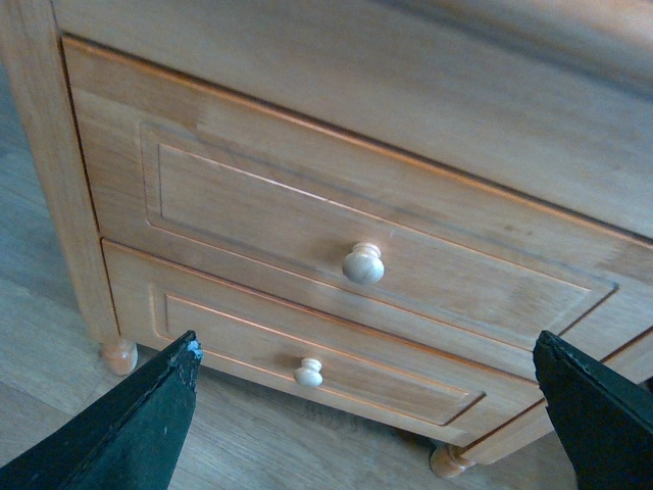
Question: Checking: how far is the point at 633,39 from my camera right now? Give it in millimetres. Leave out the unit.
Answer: 140

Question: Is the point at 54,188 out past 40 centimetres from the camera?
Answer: no

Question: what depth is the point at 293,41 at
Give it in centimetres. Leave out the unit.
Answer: 17.2

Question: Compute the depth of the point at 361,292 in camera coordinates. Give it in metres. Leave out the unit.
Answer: 0.279

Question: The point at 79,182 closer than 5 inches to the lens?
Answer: no

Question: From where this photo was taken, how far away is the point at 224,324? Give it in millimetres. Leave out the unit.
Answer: 346

